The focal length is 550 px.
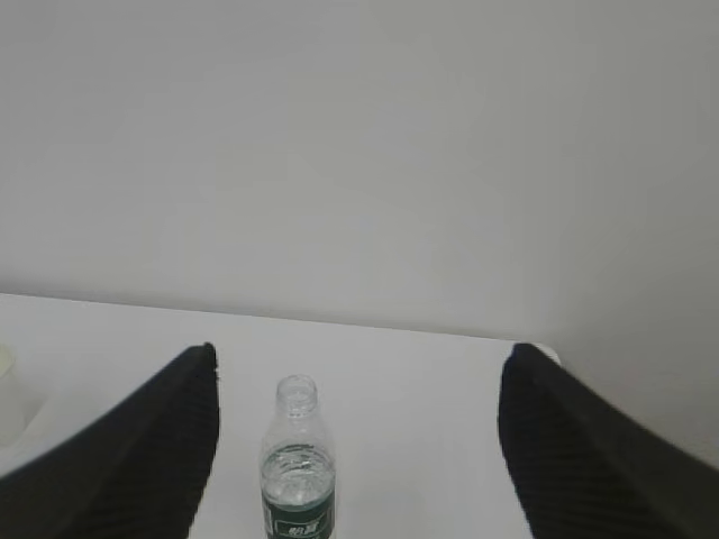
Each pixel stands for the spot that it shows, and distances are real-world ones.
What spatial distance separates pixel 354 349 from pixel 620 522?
604mm

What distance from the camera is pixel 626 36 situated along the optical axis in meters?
0.499

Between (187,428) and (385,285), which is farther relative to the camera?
(385,285)

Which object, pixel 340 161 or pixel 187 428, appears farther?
pixel 340 161

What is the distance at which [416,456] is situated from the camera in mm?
540

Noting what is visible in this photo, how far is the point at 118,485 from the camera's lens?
0.074 m

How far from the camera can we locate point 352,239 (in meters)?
0.654

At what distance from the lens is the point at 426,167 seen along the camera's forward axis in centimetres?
59.4

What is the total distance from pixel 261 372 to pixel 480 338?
0.276m

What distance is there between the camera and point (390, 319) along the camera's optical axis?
717mm

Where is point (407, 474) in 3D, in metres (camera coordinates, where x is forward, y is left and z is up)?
(0.521, -0.043, -0.211)

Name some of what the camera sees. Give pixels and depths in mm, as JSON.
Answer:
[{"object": "bottle", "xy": [298, 467], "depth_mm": 369}, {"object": "cup", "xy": [11, 399], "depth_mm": 508}]

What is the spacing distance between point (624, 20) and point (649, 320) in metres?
0.358

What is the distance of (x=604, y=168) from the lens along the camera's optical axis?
0.576 metres

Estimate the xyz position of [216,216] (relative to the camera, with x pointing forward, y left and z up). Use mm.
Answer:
(651, 172, 40)

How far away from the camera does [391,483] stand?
51.2 cm

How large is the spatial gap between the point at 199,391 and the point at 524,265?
1.937 feet

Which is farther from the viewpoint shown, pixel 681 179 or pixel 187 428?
pixel 681 179
